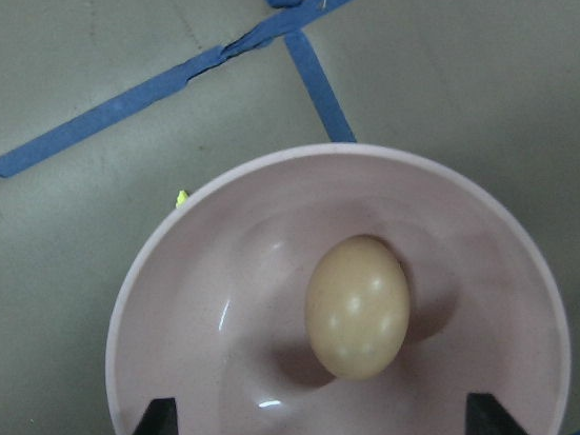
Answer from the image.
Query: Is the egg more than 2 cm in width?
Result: yes
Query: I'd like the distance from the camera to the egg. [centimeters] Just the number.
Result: 18.8
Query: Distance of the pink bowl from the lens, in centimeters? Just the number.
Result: 21.0
